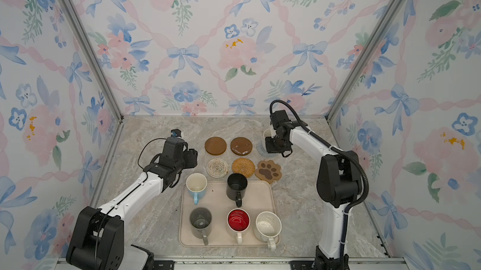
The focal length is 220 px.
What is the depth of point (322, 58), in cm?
99.3
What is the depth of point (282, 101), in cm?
80.3
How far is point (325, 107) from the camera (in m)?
1.235
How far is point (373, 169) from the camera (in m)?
0.931
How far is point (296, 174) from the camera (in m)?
1.007
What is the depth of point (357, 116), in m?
1.042
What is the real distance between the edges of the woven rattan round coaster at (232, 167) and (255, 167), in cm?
10.9
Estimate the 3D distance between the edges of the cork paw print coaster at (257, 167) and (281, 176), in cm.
11.2
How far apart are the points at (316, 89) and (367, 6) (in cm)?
38.9
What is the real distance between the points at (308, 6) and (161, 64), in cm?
65.1
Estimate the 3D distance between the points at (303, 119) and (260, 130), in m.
0.267
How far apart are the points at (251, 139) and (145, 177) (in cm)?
67.4
